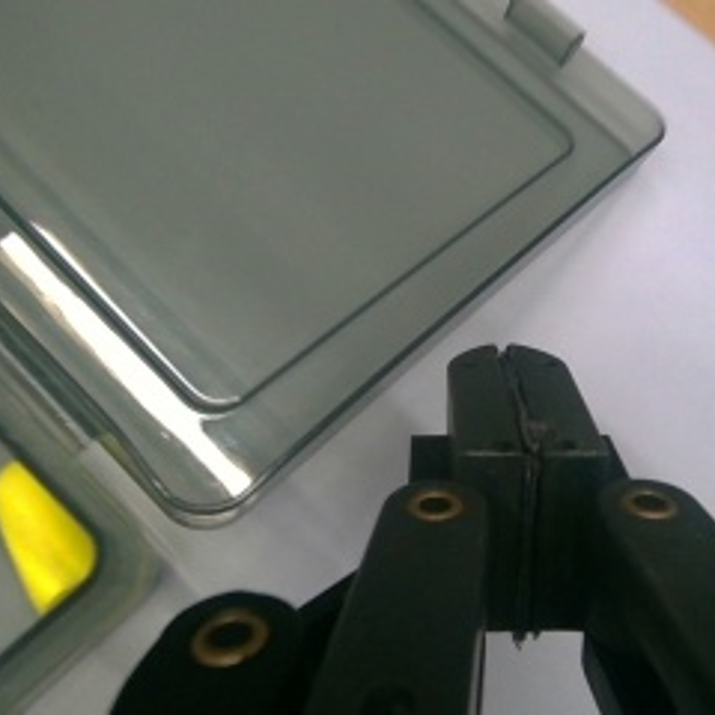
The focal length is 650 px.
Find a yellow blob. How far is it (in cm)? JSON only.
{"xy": [46, 534], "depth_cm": 9.7}
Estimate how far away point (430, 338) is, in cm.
13.0
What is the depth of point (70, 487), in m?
0.11
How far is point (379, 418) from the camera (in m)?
0.13
